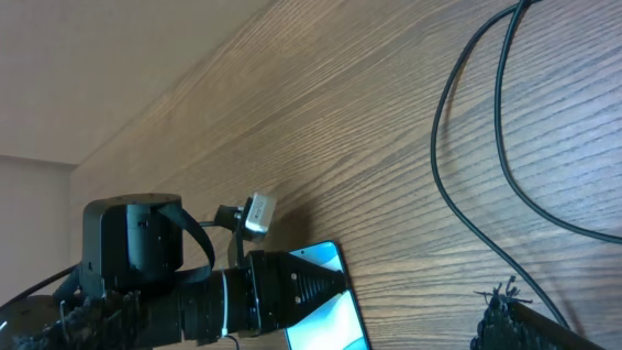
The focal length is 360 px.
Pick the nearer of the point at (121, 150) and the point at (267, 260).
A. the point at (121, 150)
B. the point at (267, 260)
B
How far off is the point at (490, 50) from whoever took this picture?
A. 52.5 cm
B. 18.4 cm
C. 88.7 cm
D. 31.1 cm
D
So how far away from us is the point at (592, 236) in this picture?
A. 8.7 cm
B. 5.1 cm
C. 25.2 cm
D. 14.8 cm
C
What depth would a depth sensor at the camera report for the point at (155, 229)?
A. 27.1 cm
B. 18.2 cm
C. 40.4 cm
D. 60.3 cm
A
